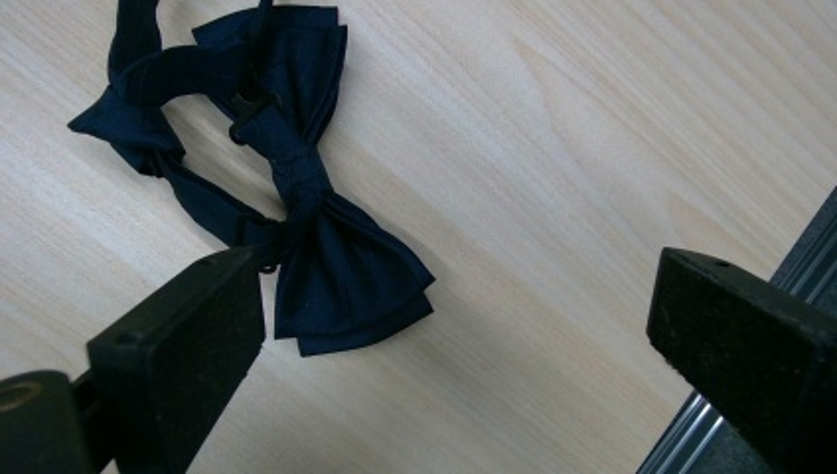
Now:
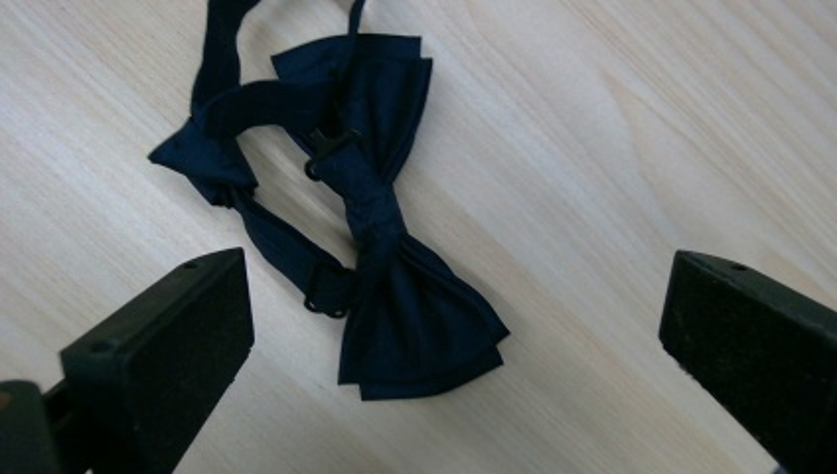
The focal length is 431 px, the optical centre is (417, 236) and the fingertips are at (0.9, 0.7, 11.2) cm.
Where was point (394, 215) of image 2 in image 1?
[317, 172]
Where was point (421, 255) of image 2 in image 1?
[348, 212]
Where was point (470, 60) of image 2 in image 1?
[387, 29]
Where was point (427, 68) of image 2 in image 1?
[342, 34]
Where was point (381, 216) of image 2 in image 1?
[305, 173]
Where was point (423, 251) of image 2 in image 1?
[349, 208]
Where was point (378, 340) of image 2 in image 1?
[311, 294]
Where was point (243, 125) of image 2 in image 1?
[167, 95]
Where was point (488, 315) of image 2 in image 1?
[415, 265]
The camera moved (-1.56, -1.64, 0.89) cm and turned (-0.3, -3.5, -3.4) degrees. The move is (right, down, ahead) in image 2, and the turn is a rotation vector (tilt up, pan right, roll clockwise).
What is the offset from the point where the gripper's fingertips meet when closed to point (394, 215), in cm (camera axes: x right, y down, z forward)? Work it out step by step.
Same point in image 1: (317, 172)
Lens distortion: small
Without the rotation = (317, 172) rotated by (0.3, 3.5, 3.4) degrees = (348, 165)
Disparity in y = 165 - 215 = -50 px
Pixels from centre = 165 - 236 = -71 px
Depth = (focal length * move down - pixels from centre * move ahead) / disparity = (431 * (-1.64) - (-71) * 0.89) / (-50) = (-706.84 - (-63.19)) / (-50) = -643.65 / (-50) = 12.9 cm
Right of the camera = (x - centre x) * depth / focal length = (394 - 417) * 12.9 / 431 = -0.7 cm
Down from the camera = (y - centre y) * depth / focal length = (215 - 236) * 12.9 / 431 = -0.6 cm
From the fingertips = (right, down, depth) - fingertips = (-0.7, -0.6, 12.9) - (0.9, 0.7, 11.2) = (-1.6, -1.3, 1.7) cm
Between the fingers? no
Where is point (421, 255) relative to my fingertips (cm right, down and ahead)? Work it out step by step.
Same point in image 1: (348, 212)
Lens distortion: small
Without the rotation = (348, 212) rotated by (0.3, 3.5, 3.4) degrees = (376, 207)
Disparity in y = 207 - 255 = -48 px
Pixels from centre = 207 - 236 = -29 px
Depth = (focal length * move down - pixels from centre * move ahead) / disparity = (431 * (-1.64) - (-29) * 0.89) / (-48) = (-706.84 - (-25.81)) / (-48) = -681.03 / (-48) = 14.2 cm
Right of the camera = (x - centre x) * depth / focal length = (421 - 417) * 14.2 / 431 = 0.1 cm
Down from the camera = (y - centre y) * depth / focal length = (255 - 236) * 14.2 / 431 = 0.6 cm
From the fingertips = (right, down, depth) - fingertips = (0.1, 0.6, 14.2) - (0.9, 0.7, 11.2) = (-0.8, -0.1, 3.0) cm
Between the fingers? no
